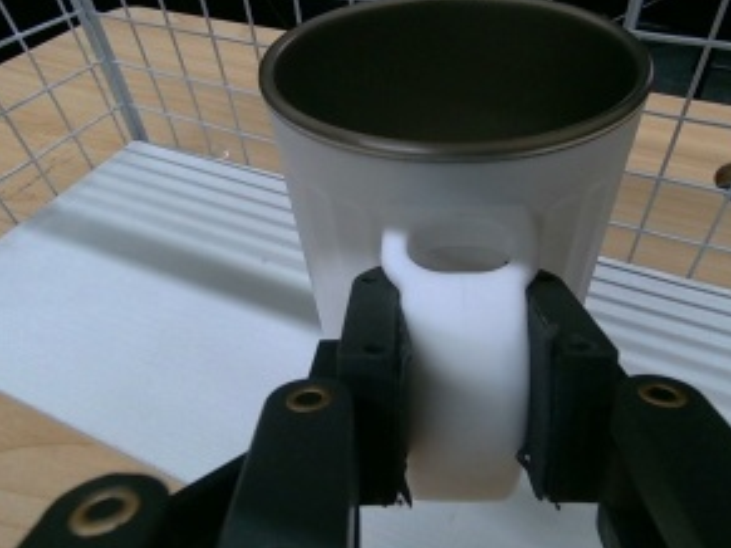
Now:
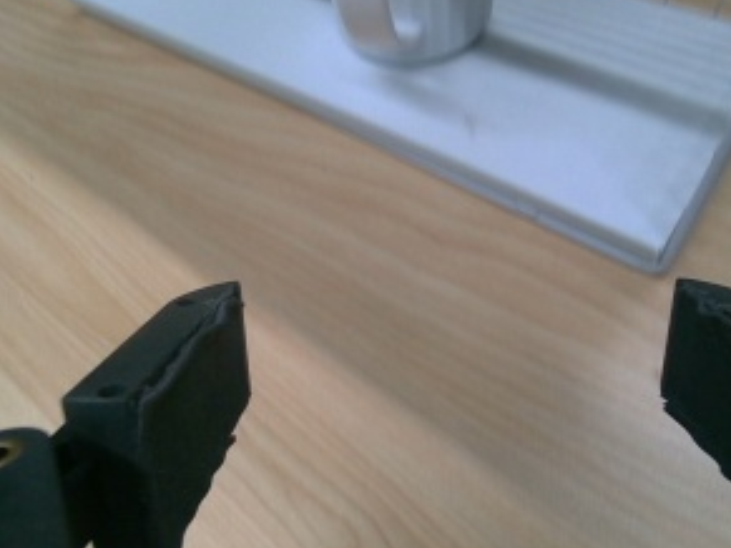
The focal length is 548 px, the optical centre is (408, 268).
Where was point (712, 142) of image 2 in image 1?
out of view
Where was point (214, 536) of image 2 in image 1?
out of view
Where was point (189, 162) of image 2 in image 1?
out of view
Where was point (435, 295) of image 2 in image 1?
out of view
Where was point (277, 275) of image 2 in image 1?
out of view
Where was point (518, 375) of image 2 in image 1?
out of view
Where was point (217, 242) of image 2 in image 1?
out of view
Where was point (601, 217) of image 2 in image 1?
out of view
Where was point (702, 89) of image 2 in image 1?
out of view
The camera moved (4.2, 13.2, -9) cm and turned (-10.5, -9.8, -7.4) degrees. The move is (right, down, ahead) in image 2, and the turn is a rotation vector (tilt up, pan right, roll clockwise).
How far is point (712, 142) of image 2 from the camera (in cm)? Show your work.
In image 1: out of view, so can't triangulate
Depth ≈ 22.8 cm
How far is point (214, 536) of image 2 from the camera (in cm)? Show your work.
In image 1: out of view, so can't triangulate
Depth ≈ 17.3 cm
